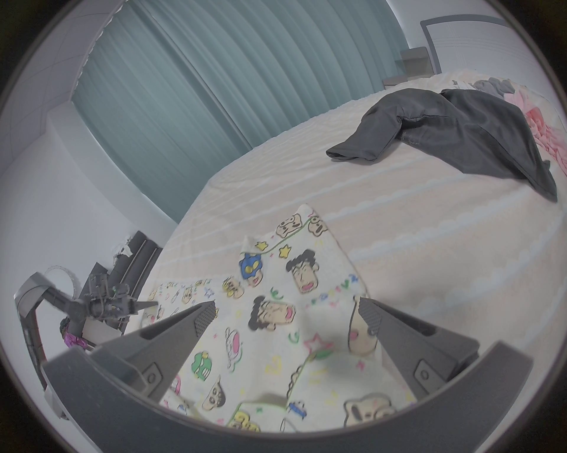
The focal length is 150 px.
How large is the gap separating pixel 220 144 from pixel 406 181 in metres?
1.532

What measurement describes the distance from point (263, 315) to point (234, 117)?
144.7cm

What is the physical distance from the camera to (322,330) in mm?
119

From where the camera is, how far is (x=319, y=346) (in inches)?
4.40

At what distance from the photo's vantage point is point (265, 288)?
19.9 cm

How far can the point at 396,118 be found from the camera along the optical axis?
0.229m

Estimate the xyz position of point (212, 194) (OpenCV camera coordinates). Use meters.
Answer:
(-0.377, -0.171, 0.759)

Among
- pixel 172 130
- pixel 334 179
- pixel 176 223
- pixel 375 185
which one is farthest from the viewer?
pixel 176 223

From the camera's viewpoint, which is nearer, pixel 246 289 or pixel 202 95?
pixel 246 289

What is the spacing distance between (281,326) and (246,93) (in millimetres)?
1459

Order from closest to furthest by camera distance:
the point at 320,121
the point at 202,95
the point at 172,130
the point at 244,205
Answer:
1. the point at 244,205
2. the point at 320,121
3. the point at 202,95
4. the point at 172,130

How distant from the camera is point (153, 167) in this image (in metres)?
1.419

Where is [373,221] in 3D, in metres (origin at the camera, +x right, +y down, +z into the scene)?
(0.123, -0.007, 0.190)

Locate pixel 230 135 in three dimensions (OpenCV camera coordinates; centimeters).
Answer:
(-47.7, -83.1, 122.7)

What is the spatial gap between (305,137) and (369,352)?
2.289 feet

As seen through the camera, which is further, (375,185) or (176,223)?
(176,223)

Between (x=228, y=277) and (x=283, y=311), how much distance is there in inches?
5.51

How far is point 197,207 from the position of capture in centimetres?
76.3

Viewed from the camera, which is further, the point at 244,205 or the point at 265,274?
the point at 244,205

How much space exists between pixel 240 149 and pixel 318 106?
79.2 centimetres

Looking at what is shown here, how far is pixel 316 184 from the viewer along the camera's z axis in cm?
31.8

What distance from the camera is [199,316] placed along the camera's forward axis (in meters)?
0.071

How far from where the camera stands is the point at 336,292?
0.452ft
